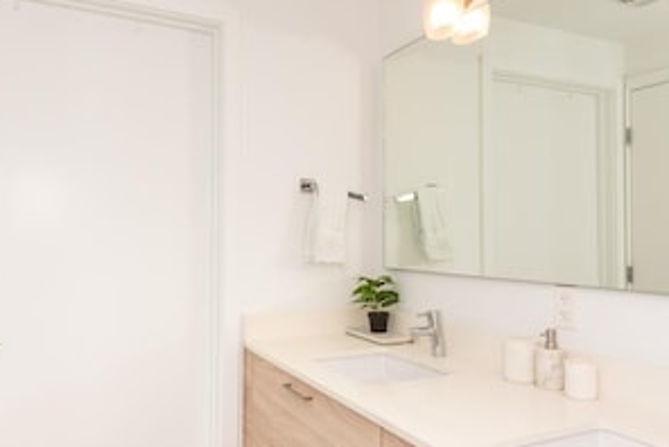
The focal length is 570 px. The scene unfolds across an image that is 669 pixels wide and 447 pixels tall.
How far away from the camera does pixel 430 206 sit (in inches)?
83.6

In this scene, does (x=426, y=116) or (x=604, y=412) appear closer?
(x=604, y=412)

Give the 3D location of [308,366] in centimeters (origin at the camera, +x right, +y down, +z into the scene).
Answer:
(-7, 43, 170)

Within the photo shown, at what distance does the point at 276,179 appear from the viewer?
7.22 ft

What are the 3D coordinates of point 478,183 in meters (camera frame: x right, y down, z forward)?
(0.49, -0.13, 1.94)

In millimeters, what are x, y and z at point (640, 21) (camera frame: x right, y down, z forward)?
(743, -487, 1378)

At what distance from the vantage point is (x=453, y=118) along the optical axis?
203cm

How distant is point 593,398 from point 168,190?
5.06ft

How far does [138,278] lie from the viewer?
206cm

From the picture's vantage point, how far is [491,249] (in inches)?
72.4

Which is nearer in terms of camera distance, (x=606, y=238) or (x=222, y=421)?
(x=606, y=238)

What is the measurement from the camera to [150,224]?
81.7 inches

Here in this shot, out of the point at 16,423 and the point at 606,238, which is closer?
the point at 606,238

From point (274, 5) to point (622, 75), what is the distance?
1337 mm

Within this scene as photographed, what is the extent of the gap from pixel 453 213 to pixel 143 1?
1.30m

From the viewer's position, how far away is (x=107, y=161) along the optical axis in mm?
2006

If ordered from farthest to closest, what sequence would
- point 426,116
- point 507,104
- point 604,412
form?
point 426,116 > point 507,104 > point 604,412

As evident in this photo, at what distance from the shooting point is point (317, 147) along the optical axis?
2292 millimetres

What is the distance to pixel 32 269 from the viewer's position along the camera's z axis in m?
1.90

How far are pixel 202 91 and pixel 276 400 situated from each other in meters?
1.16

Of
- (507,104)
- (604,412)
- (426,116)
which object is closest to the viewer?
(604,412)

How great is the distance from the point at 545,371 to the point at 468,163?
2.57ft

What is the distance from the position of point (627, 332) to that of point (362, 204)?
1234 mm
